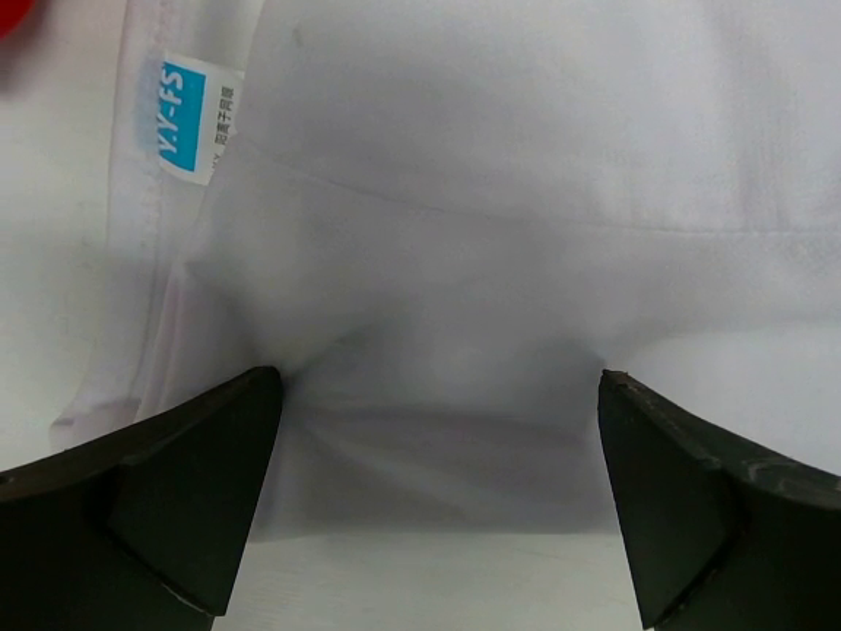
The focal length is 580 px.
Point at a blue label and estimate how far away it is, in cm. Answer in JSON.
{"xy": [180, 85], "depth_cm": 12.2}
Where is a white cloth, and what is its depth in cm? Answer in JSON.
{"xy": [504, 181], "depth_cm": 13.4}
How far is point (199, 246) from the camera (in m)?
0.135
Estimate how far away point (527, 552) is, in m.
0.179
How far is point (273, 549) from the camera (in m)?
0.174
